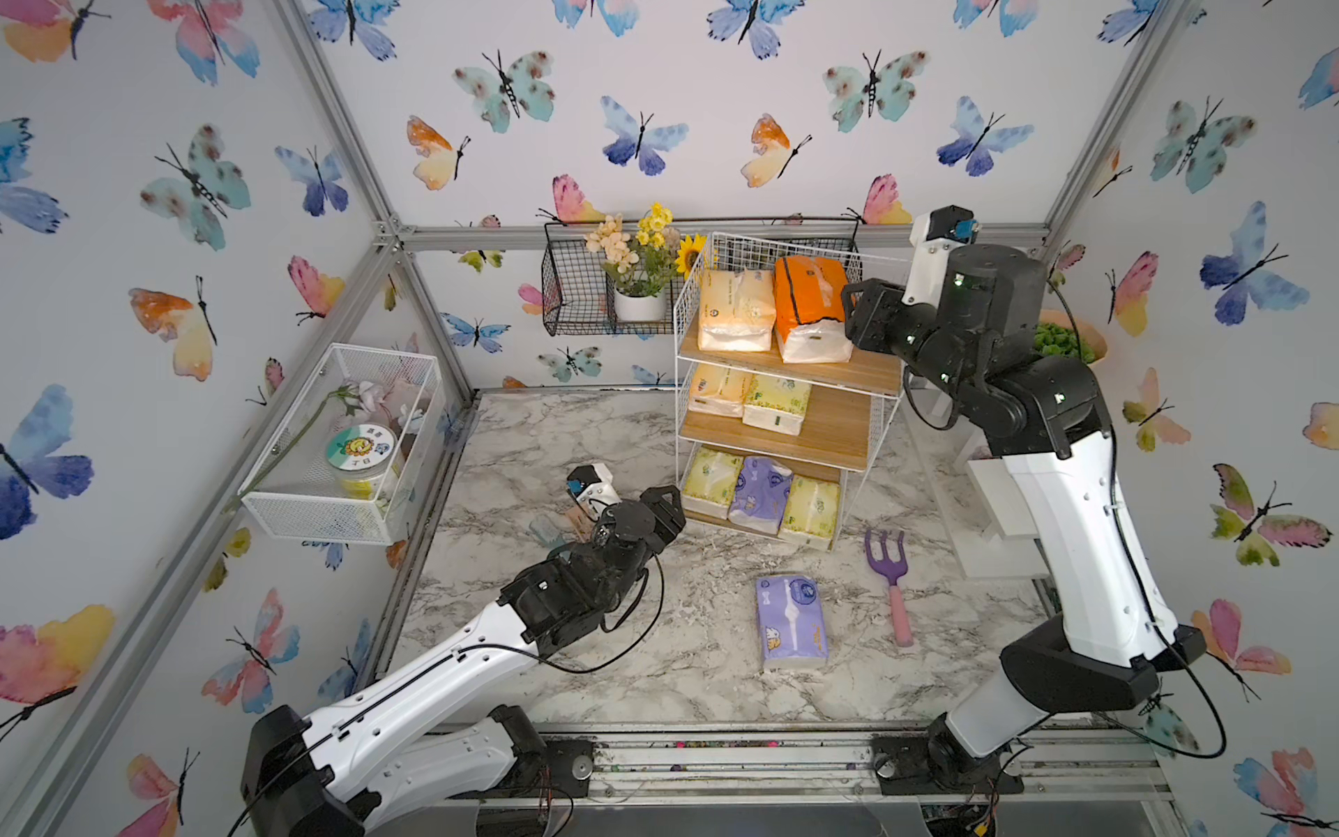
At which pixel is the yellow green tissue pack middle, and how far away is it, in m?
(770, 403), 0.800 m
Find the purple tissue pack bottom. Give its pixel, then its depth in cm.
(761, 498), 98.1 cm
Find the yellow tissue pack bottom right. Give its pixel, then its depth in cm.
(812, 507), 96.6 cm
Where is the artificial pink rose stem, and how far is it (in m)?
(363, 397), 0.765 m
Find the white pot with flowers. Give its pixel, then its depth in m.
(647, 254), 0.867 m
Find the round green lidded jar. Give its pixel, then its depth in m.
(358, 455), 0.659 m
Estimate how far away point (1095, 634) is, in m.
0.416
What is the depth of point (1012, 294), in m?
0.391
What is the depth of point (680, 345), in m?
0.715
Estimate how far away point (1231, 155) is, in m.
0.650
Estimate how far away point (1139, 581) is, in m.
0.403
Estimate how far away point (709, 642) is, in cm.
87.3
